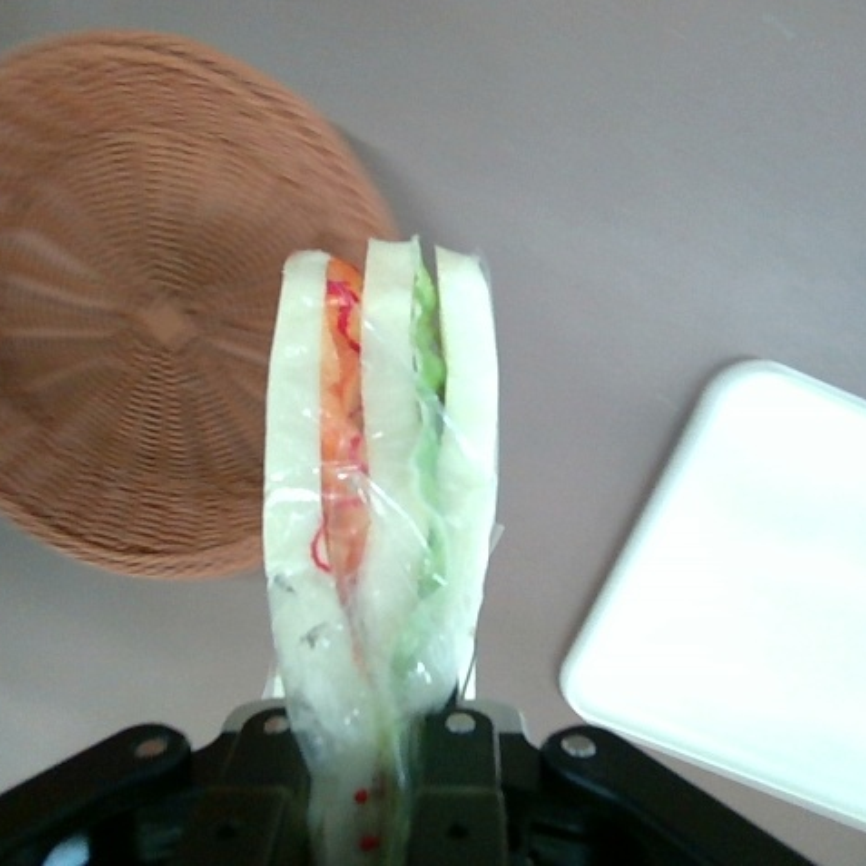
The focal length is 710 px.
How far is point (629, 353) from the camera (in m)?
0.423
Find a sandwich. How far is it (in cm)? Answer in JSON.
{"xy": [383, 560], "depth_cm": 12.2}
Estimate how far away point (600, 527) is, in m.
0.455
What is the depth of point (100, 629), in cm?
49.8
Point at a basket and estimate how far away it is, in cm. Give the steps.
Location: (129, 295)
Endpoints: (13, 519), (212, 51)
Size in pixels = sqrt((212 - 13)^2 + (519 - 51)^2) = 509 px
Actual size ≈ 28.6 cm
Depth = focal length * actual size / size in pixels = 710 * 28.6 / 509 = 39.9 cm
